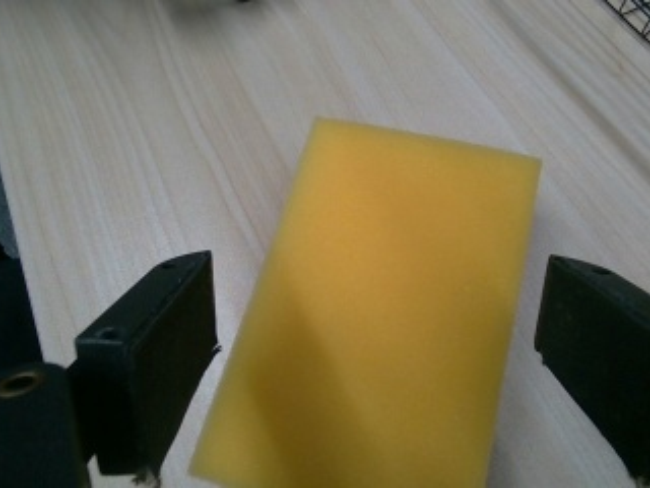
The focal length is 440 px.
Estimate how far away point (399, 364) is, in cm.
11.4
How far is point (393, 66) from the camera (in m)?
0.18
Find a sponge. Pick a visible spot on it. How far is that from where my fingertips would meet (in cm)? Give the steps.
Where the fingertips would meet: pixel (366, 277), depth: about 11.2 cm
Sponge: pixel (391, 314), depth: about 11.9 cm
Forward = object depth - fingertip depth = 11.9 - 11.2 = 0.7 cm
Right of the fingertips: about 0.7 cm
Down from the fingertips: about 1.0 cm
Distance = sqrt(forward^2 + right^2 + down^2) = sqrt(0.7^2 + 0.7^2 + 1.0^2) = 1.4 cm
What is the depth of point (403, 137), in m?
0.14
